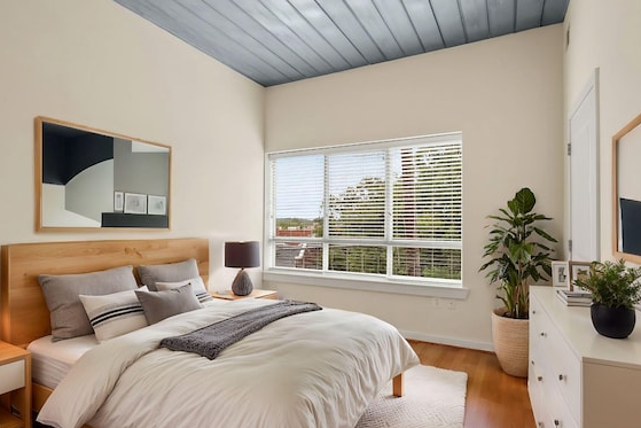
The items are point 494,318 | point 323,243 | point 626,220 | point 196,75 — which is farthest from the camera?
point 323,243

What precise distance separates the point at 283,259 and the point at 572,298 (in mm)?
3409

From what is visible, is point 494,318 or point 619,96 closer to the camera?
point 619,96

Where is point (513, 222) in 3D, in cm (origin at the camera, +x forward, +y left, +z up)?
(324, -166, -7)

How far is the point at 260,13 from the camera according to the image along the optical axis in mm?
3148

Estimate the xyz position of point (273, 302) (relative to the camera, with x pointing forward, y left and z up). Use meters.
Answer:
(2.96, 0.38, -0.71)

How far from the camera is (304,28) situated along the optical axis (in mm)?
3391

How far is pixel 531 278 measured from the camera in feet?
11.0

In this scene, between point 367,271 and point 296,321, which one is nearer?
point 296,321

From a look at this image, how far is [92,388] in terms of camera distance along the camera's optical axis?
1736 millimetres

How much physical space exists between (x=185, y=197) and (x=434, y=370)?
277 cm

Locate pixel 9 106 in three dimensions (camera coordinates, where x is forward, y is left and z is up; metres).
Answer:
(2.34, 1.97, 0.68)

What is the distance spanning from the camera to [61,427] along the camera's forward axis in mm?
1758

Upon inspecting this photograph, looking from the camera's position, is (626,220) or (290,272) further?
(290,272)

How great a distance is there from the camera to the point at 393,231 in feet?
13.5

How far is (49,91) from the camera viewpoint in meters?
2.55

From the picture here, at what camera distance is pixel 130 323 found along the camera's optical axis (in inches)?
93.6

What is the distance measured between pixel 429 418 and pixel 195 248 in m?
2.50

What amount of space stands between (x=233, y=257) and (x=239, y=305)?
1078 millimetres

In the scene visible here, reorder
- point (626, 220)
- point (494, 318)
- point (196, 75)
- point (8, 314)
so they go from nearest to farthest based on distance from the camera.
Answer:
point (626, 220) < point (8, 314) < point (494, 318) < point (196, 75)

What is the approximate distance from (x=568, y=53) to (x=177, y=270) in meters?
3.76

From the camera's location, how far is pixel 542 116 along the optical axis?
3395 mm

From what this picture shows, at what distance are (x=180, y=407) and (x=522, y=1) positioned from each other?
3.65 meters
